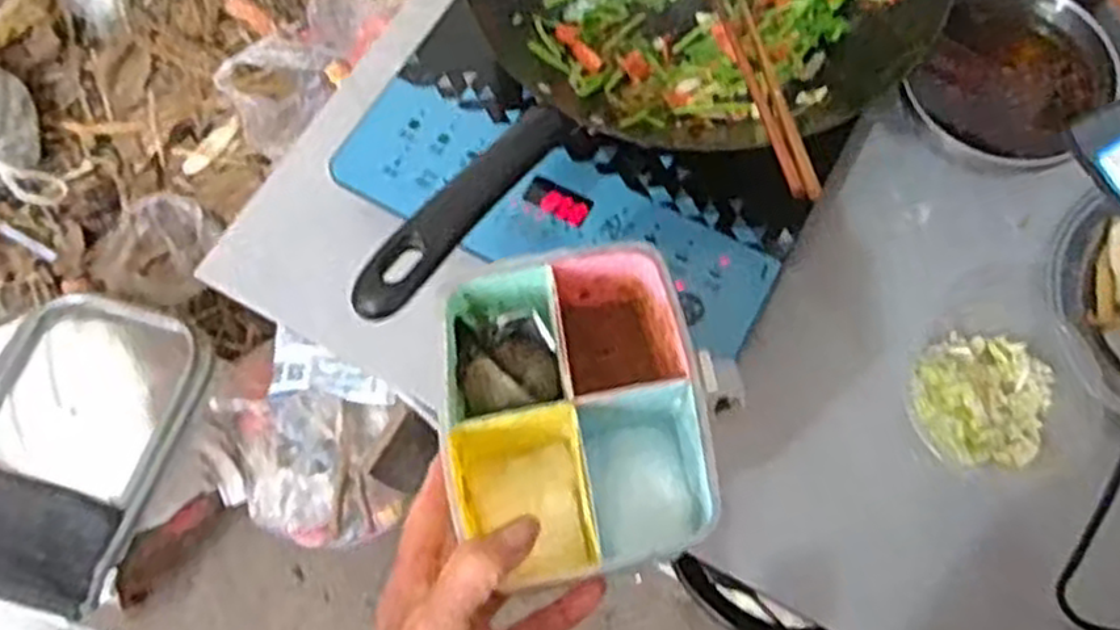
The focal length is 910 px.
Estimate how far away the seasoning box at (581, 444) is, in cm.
43.3
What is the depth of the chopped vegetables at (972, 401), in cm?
55.0
